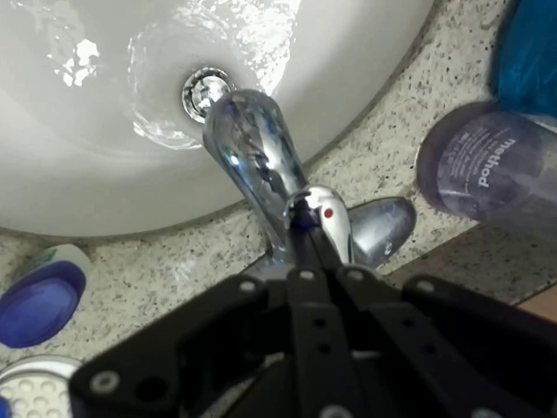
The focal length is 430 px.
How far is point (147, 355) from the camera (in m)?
0.09
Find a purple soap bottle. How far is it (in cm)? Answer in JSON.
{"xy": [485, 163], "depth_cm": 24.7}
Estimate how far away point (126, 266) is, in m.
0.29
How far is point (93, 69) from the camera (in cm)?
28.0
